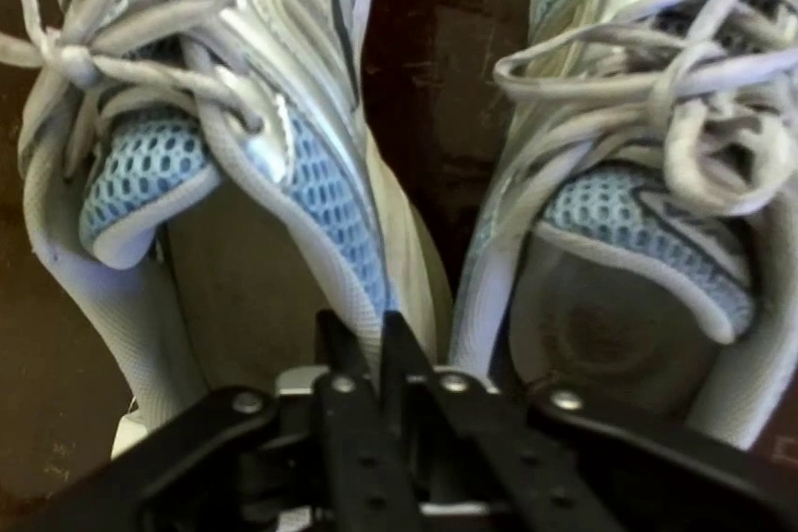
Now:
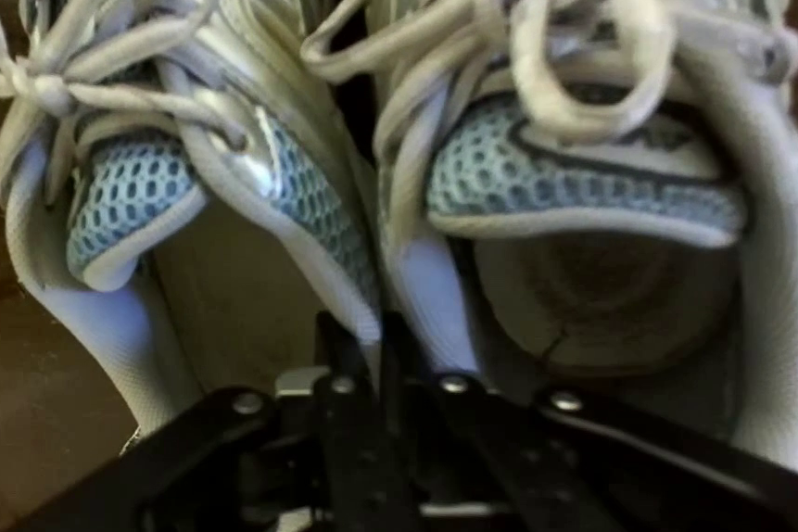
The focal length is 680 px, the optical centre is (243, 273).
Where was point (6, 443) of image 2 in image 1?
[22, 345]
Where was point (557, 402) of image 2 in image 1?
on the gripper
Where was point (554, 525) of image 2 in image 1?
on the gripper
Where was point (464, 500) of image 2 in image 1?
on the gripper
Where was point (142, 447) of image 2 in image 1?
on the gripper
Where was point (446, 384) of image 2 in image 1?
on the gripper
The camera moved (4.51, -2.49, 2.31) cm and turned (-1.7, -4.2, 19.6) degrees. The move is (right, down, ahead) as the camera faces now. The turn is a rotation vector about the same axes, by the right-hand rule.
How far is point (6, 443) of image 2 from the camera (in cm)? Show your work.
Same point in image 1: (22, 345)
Lens distortion: small
Corrected for the turn = (22, 345) rotated by (1.7, 4.2, -19.6) degrees = (108, 384)
Parallax in x = 108 - 6 = 102 px
Pixels from centre = 108 - 243 = -135 px
Depth = (focal length * move right - pixels from centre * move ahead) / parallax = (680 * 4.51 - (-135) * 2.31) / 102 = (3066.8 - (-311.85)) / 102 = 3378.65 / 102 = 33.1 cm
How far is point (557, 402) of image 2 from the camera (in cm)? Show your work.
Same point in image 1: it moves with the camera, so can't triangulate
Estimated depth: about 12.0 cm
